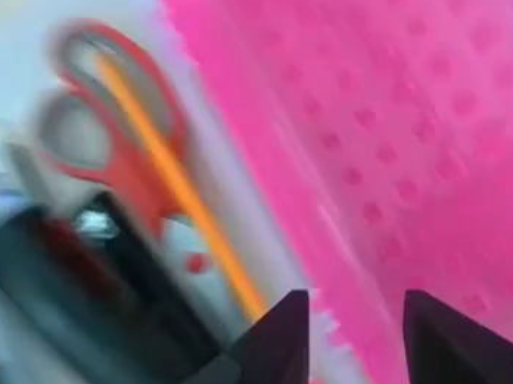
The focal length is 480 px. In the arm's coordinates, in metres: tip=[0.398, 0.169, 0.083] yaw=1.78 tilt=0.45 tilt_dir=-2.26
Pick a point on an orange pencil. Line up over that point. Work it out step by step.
Orange pencil: pixel (177, 192)
Going straight down, the gripper lands at: (407, 281)
Error right in the image ≈ -0.092 m
Error up in the image ≈ 0.036 m
Image right, in the arm's axes = (cos(yaw), sin(yaw)) = (cos(1.78), sin(1.78)) = (-0.208, 0.978)
Image up, in the arm's axes = (-sin(yaw), cos(yaw)) = (-0.978, -0.208)
Move = error right * image right + error up * image up = -0.092 * (-0.208, 0.978) + 0.036 * (-0.978, -0.208) = (-0.016, -0.097) m
Goal = tip + move = (0.398, 0.169) + (-0.016, -0.097) = (0.382, 0.072) m
Distance to move = sqrt((-0.016)^2 + (-0.097)^2) = 0.098 m
Lined up before the move (within 0.02 m)? 0.098 >= 0.02, so no
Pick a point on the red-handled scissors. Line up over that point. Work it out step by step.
Red-handled scissors: pixel (105, 103)
Going straight down, the gripper lands at: (407, 281)
Error right in the image ≈ -0.130 m
Error up in the image ≈ 0.077 m
Image right, in the arm's axes = (cos(yaw), sin(yaw)) = (cos(1.78), sin(1.78)) = (-0.208, 0.978)
Image up, in the arm's axes = (-sin(yaw), cos(yaw)) = (-0.978, -0.208)
Move = error right * image right + error up * image up = -0.130 * (-0.208, 0.978) + 0.077 * (-0.978, -0.208) = (-0.048, -0.143) m
Goal = tip + move = (0.398, 0.169) + (-0.048, -0.143) = (0.350, 0.026) m
Distance to move = sqrt((-0.048)^2 + (-0.143)^2) = 0.151 m
Lined up before the move (within 0.02 m)? 0.151 >= 0.02, so no
